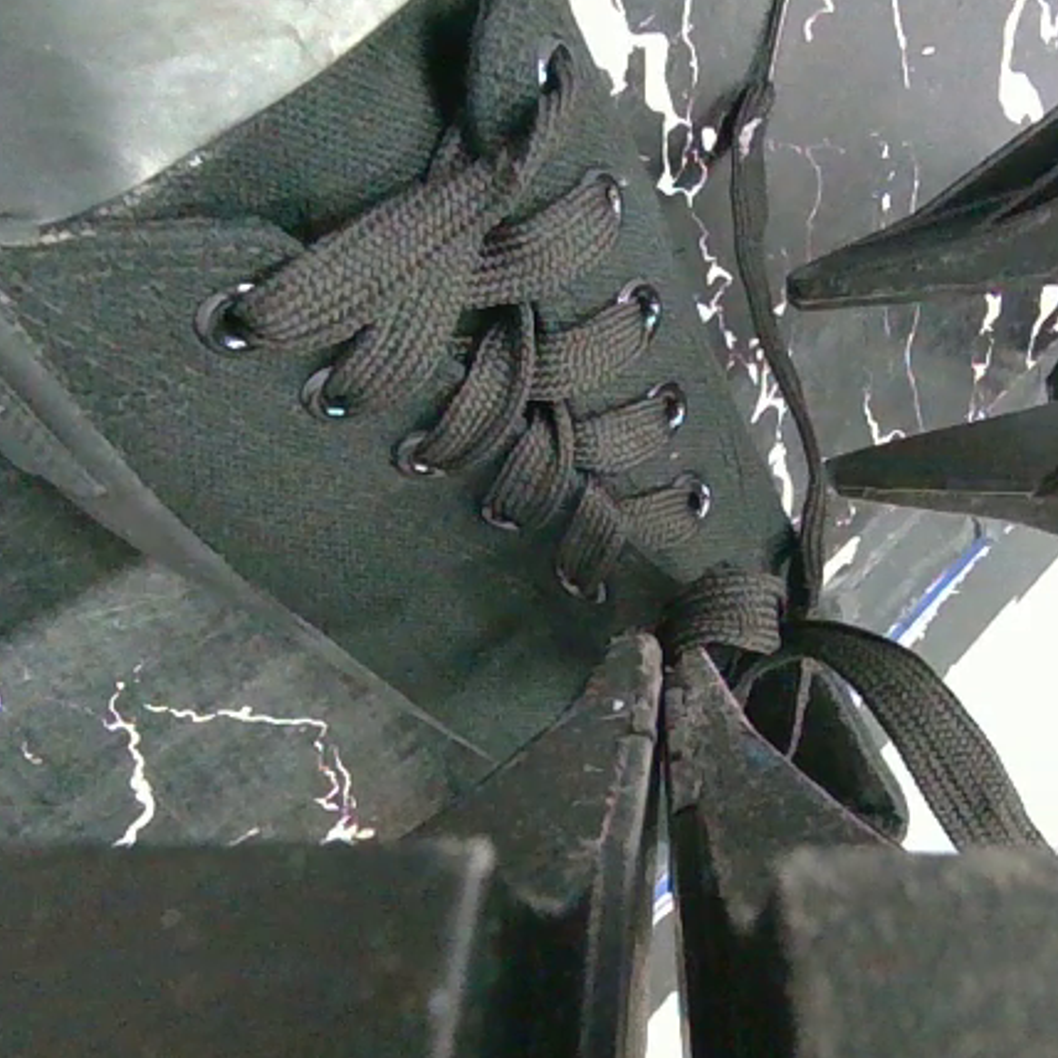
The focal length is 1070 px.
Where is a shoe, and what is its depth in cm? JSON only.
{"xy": [283, 285], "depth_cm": 11.3}
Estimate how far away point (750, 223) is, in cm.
23.3
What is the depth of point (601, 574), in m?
0.164
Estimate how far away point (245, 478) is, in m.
0.132
